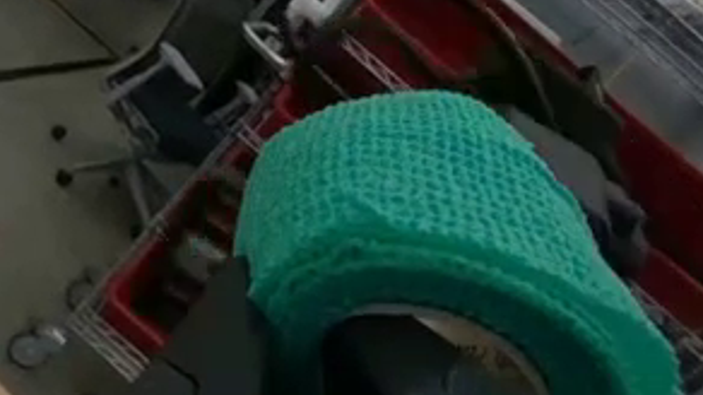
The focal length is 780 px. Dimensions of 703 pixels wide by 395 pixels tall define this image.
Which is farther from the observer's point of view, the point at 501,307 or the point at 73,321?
the point at 73,321

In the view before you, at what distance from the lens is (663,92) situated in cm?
405.6

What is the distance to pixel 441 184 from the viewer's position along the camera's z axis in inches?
3.86

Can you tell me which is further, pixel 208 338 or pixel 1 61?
pixel 1 61

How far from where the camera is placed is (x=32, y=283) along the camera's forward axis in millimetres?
2376

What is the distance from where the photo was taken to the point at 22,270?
2.386 meters

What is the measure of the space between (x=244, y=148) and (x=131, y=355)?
635mm

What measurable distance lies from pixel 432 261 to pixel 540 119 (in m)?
0.241

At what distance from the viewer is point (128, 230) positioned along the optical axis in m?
3.140

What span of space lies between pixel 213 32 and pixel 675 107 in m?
2.325

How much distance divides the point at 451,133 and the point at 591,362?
0.036 meters

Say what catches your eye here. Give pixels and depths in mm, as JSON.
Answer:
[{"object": "teal coil", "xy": [449, 239], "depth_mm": 87}]

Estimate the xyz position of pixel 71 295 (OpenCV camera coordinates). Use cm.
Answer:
(-92.9, 32.7, 248.7)

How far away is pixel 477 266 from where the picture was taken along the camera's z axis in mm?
87

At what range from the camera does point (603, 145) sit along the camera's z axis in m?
0.314

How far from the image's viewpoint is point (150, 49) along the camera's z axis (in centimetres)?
310.4

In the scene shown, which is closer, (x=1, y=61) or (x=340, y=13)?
(x=340, y=13)

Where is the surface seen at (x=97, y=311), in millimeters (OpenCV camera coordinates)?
(-683, 310, 2033)
